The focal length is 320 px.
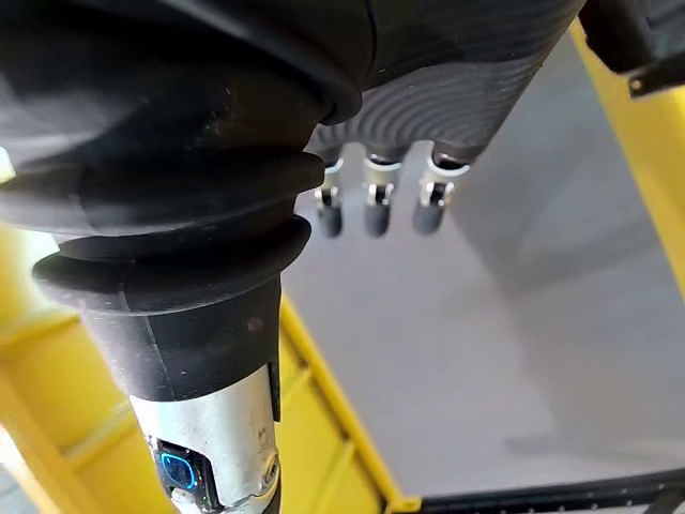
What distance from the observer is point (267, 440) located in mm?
94

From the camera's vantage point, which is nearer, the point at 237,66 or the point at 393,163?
the point at 237,66

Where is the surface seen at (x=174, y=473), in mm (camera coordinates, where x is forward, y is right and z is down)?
(84, -42, 53)

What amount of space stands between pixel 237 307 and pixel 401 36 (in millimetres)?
66

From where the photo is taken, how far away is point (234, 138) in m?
0.05

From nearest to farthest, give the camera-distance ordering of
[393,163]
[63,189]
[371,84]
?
[63,189] → [371,84] → [393,163]

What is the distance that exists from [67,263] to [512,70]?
10.8 cm

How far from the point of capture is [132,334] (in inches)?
2.64

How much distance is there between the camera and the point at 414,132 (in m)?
0.11

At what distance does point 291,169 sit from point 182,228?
22 millimetres

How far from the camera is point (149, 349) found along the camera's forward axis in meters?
0.07

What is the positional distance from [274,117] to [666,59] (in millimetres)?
226

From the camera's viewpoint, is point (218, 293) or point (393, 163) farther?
point (393, 163)

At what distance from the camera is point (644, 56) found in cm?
16.7

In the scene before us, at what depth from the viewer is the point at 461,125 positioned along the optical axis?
0.10 m

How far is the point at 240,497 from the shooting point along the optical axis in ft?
0.31

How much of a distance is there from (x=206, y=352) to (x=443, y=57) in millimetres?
86

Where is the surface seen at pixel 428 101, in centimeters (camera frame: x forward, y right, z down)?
(9.1, 2.7, -4.8)

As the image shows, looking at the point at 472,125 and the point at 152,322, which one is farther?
the point at 472,125

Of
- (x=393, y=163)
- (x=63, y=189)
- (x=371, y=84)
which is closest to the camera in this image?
(x=63, y=189)

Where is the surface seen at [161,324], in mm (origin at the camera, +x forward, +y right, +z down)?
(66, -35, 11)

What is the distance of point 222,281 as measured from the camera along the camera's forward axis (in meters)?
0.06
